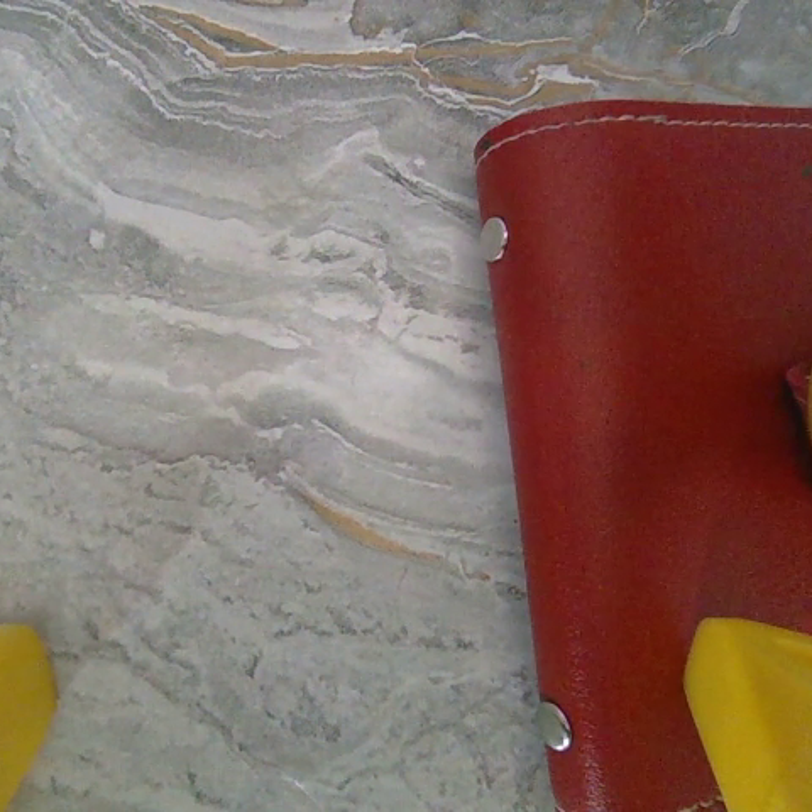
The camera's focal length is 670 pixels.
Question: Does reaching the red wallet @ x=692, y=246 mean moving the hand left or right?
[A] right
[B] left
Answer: A

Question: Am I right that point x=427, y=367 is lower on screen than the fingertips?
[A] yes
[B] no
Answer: B

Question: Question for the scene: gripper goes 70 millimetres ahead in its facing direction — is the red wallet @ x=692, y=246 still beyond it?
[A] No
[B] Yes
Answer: A

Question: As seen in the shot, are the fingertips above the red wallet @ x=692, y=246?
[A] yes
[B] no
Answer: B

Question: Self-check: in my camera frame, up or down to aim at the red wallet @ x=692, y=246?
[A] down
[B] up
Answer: B

